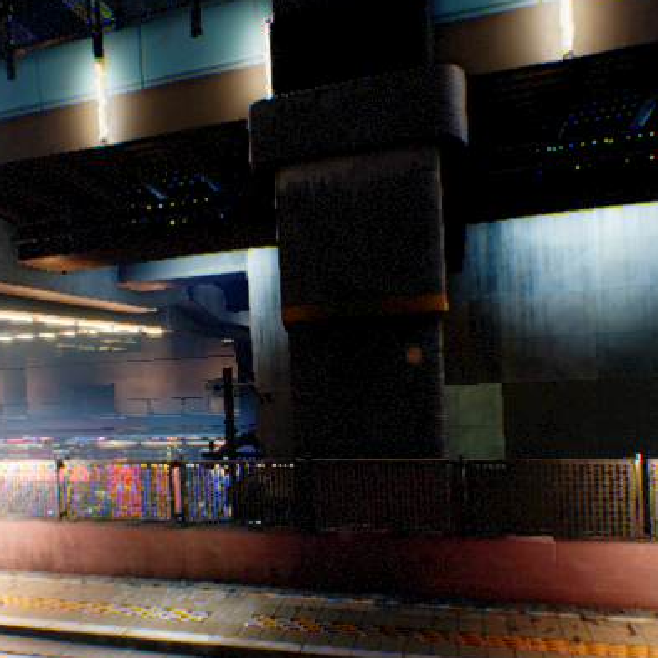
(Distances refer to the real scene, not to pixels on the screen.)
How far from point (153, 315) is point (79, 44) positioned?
16114 mm

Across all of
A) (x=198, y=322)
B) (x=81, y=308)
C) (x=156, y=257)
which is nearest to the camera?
(x=156, y=257)

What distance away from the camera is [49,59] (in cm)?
1336

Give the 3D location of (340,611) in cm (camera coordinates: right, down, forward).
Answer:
(17, 444, 798)

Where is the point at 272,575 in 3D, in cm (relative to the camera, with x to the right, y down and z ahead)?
(-102, 435, 899)

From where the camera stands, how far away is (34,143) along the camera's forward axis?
13378mm

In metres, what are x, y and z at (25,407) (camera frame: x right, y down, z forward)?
(-38.19, 10.03, 64.64)

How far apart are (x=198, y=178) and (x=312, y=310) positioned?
7168 millimetres

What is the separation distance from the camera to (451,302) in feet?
64.4

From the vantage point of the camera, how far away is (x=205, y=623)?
25.2 feet

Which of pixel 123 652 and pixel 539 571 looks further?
pixel 539 571

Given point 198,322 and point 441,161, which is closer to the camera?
point 441,161

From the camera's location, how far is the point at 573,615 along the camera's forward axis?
7692mm

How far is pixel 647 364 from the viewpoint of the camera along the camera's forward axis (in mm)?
18136

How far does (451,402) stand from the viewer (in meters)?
19.4

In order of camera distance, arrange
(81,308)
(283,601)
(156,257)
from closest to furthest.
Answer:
(283,601)
(156,257)
(81,308)

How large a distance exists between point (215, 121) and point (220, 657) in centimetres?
1064

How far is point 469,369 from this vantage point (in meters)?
19.3

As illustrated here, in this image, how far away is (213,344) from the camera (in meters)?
56.7

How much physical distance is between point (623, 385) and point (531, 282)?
180 inches

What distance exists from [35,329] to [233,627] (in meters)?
37.5

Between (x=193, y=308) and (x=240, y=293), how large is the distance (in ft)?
12.4

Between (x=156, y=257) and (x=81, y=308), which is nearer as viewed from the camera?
(x=156, y=257)
